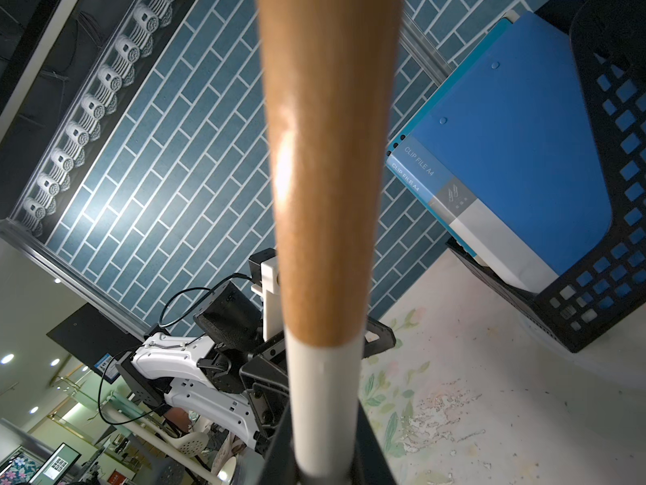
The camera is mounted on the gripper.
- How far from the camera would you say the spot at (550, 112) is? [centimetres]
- 34.6 centimetres
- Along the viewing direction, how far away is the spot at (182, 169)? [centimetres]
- 70.4 centimetres
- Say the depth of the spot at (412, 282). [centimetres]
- 79.2 centimetres
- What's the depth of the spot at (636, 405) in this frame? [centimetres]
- 26.2 centimetres
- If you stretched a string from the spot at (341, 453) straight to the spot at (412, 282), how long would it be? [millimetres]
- 778 millimetres
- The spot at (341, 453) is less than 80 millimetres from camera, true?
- Yep
